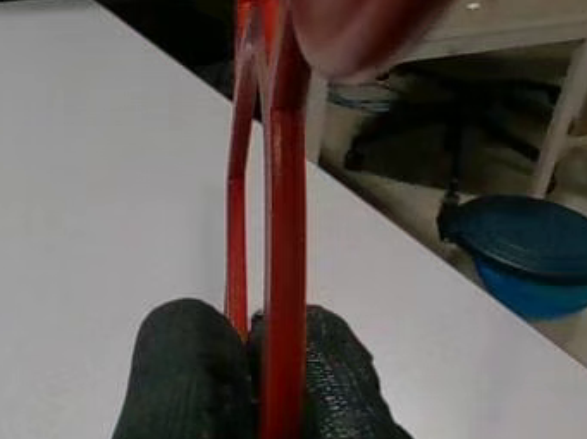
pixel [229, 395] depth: 6.7 centimetres
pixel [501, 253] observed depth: 108.9 centimetres
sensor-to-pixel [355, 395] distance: 6.8 centimetres
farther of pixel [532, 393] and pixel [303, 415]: Pixel [532, 393]
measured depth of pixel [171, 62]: 58.1 centimetres
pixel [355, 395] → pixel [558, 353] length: 25.1 centimetres
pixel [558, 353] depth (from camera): 29.5 centimetres
